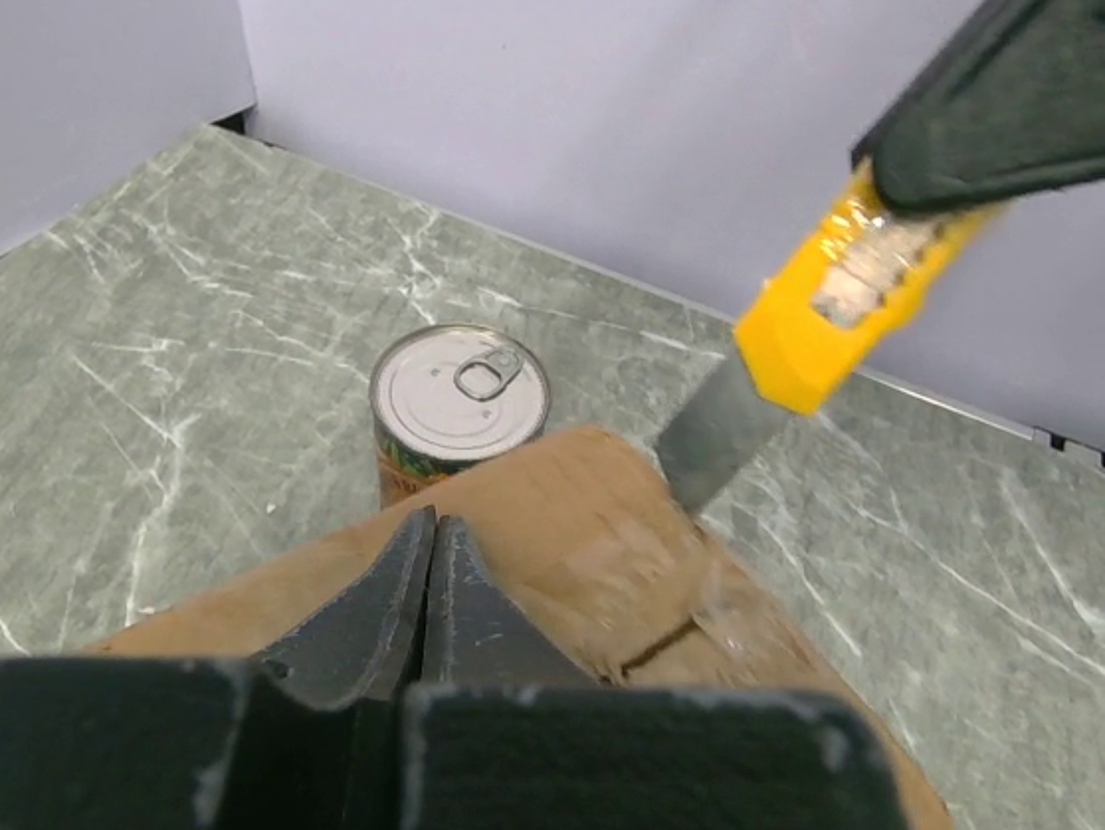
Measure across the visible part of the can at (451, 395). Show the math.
Physical size: about 7.7 cm
Edges: (375, 430), (536, 357)
Apparent size = sqrt((536 - 375)^2 + (430 - 357)^2) = 177 px
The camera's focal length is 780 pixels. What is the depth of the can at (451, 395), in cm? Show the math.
Distance = focal length * physical size / apparent size = 780 * 7.7 / 177 = 33.9 cm
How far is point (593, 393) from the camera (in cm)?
46.5
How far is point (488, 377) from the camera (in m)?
0.329
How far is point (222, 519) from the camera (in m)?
0.400
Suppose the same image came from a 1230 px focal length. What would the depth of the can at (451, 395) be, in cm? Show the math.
Distance = focal length * physical size / apparent size = 1230 * 7.7 / 177 = 53.5 cm
